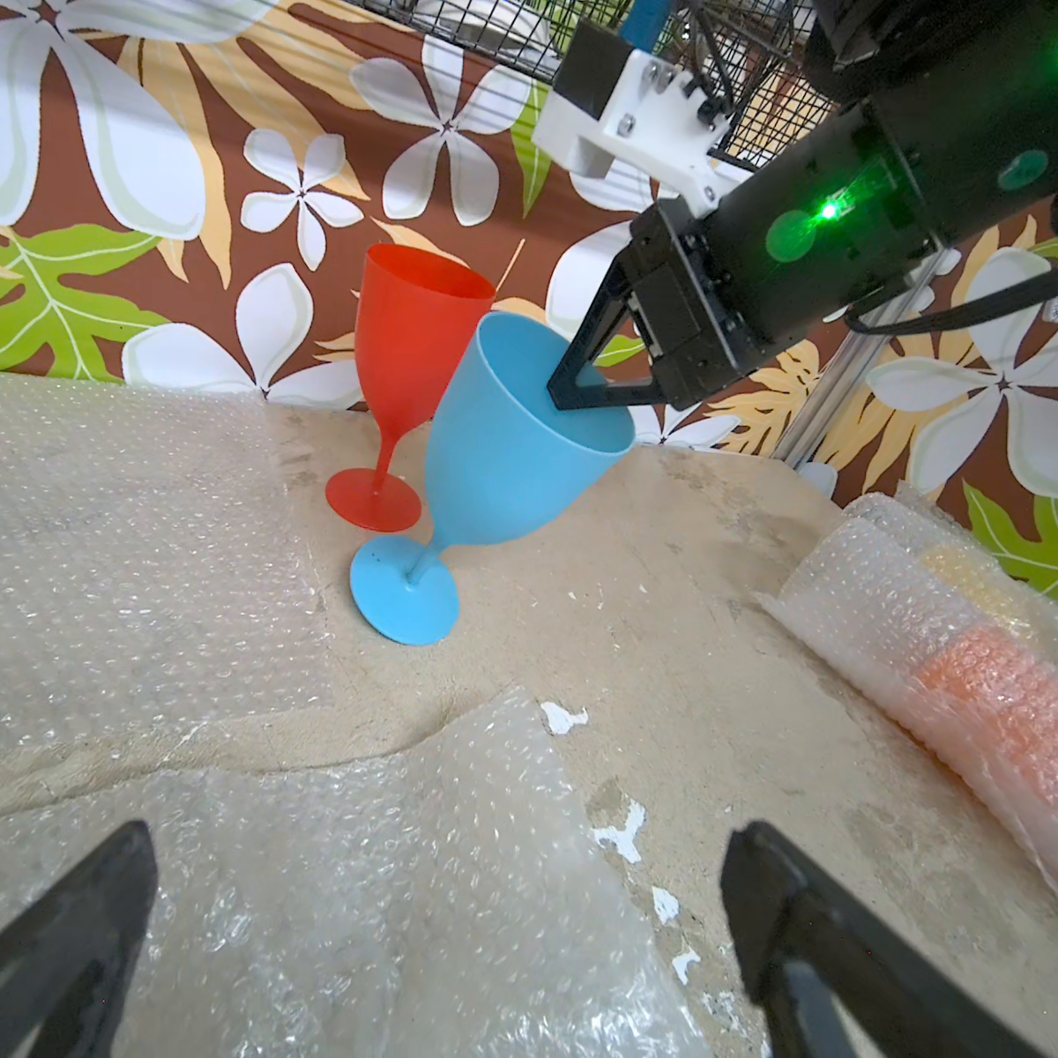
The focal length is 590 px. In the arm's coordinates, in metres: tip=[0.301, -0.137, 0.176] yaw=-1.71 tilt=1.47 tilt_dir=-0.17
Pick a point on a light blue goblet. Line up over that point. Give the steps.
Light blue goblet: at (510, 459)
Where the gripper would land: below the image
Error right in the image ≈ 0.031 m
Error up in the image ≈ 0.172 m
Image right, in the arm's axes = (cos(yaw), sin(yaw)) = (cos(-1.71), sin(-1.71)) = (-0.139, -0.990)
Image up, in the arm's axes = (-sin(yaw), cos(yaw)) = (0.990, -0.139)
Move = error right × image right + error up × image up = 0.031 × (-0.139, -0.990) + 0.172 × (0.990, -0.139) = (0.166, -0.055) m
New position = tip + move = (0.301, -0.137) + (0.166, -0.055) = (0.467, -0.192) m
Length of the move = √(0.166² + (-0.055)²) = 0.175 m
Lined up before the move (within 0.02 m)? 0.175 ≥ 0.02, so no
